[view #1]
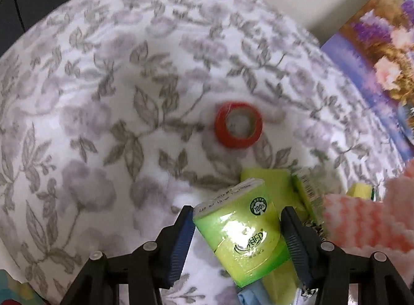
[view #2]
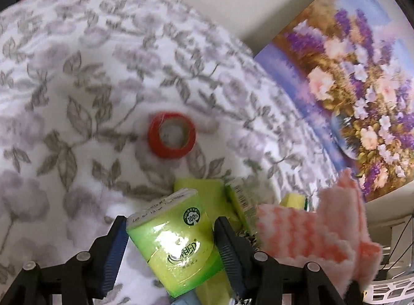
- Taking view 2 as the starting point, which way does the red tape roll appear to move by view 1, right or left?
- right
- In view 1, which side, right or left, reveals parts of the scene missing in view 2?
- left
